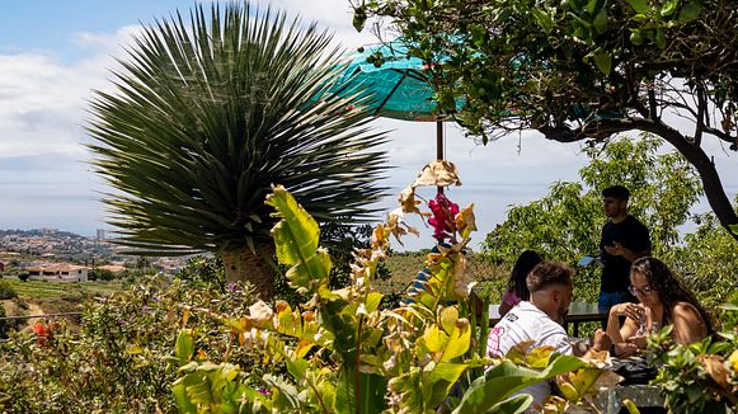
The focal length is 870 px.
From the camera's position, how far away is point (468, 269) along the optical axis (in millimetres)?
1878

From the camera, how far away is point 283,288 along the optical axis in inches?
356

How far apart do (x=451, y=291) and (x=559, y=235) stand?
693 cm

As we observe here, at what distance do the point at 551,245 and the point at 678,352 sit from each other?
7479mm

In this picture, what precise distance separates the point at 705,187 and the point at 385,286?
15.0 ft

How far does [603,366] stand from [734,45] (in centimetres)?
281

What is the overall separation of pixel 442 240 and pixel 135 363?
1.65m

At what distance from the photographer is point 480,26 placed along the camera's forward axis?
4.29 metres

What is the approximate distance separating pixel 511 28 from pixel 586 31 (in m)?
0.91

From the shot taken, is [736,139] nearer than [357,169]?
Yes

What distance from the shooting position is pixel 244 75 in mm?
10073

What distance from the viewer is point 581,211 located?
855 cm

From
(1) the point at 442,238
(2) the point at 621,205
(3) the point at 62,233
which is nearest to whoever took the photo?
(1) the point at 442,238

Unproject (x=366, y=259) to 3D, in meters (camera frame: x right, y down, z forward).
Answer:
(-0.01, 0.11, 1.79)

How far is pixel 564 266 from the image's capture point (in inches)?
156

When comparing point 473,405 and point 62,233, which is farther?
point 62,233

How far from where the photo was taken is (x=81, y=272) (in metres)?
25.5

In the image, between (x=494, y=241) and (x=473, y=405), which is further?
(x=494, y=241)

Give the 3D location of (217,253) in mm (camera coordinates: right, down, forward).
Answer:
(-1527, 468, 8788)

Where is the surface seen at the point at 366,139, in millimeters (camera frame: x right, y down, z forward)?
(-30, -798, 10230)

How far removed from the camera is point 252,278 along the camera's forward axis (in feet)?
29.0

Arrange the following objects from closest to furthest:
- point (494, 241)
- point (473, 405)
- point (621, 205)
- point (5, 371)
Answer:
point (473, 405) → point (5, 371) → point (621, 205) → point (494, 241)

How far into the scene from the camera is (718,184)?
17.5 feet
